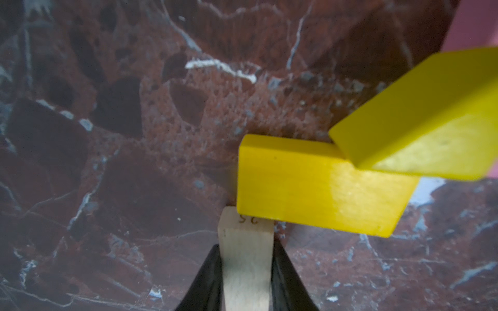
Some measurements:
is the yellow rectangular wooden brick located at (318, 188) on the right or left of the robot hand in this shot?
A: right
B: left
A
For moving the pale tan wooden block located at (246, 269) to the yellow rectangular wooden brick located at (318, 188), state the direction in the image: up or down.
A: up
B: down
A
